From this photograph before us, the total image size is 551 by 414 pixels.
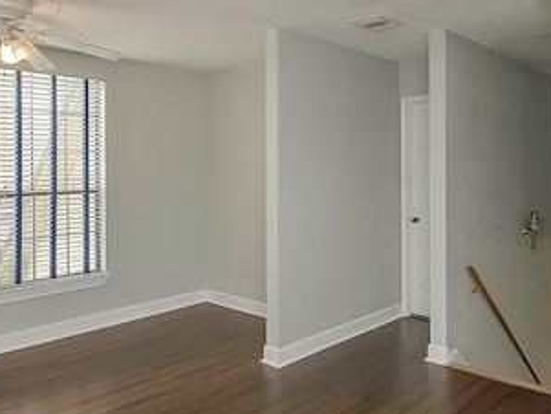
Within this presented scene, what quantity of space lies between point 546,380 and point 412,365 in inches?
83.3

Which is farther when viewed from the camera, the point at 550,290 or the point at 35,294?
the point at 550,290

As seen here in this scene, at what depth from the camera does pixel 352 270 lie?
178 inches

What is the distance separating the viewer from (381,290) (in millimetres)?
4863

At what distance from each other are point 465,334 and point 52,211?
3620 millimetres

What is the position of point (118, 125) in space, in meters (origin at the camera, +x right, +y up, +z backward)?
(-1.51, 0.80, -4.95)

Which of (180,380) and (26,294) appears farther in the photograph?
(26,294)

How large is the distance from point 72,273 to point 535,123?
474 cm

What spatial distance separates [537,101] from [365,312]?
9.35 ft

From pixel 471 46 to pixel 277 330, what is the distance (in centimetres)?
272

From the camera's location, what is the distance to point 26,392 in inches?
142

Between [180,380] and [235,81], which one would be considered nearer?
[180,380]

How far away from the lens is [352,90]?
14.6 ft

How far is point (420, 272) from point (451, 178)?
151 centimetres

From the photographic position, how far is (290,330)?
3996 mm

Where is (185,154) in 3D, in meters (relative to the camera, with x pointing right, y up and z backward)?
(-0.96, 0.58, -5.55)

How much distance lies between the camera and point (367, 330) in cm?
466

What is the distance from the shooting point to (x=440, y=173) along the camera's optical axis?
3.76 metres

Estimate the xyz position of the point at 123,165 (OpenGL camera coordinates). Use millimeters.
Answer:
(-1465, 420, -5029)

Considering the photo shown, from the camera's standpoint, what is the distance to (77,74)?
180 inches

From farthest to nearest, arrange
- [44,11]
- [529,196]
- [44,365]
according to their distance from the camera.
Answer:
[529,196], [44,365], [44,11]

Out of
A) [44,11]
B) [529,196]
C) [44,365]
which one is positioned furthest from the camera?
[529,196]

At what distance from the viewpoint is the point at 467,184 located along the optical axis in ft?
13.1
